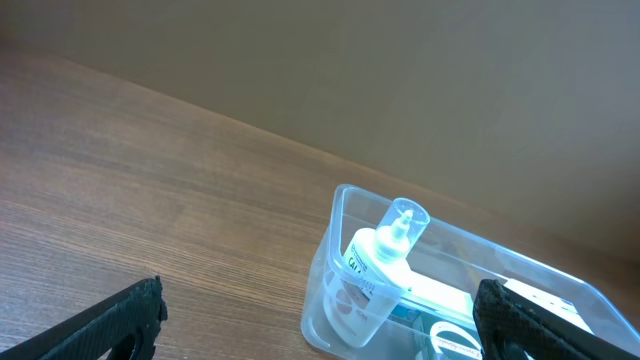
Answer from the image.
With depth held fixed, what translation aligns the gripper with the bottle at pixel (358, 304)? Right 28 millimeters, then down 112 millimeters.
L/R offset to the container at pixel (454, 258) from the tips? Right 150 millimeters.
How far forward of the tool tip is the container, along the tool axis? 217 millimeters.
